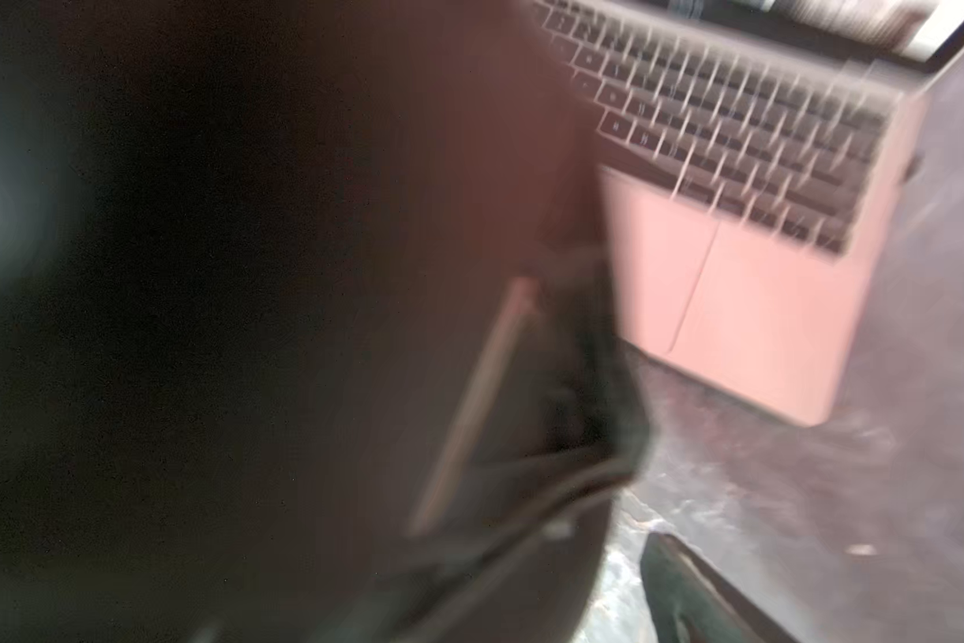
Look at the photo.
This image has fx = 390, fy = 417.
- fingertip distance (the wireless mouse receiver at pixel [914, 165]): 36 centimetres.
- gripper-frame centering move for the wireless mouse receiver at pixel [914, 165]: 29 centimetres to the right, 7 centimetres up.
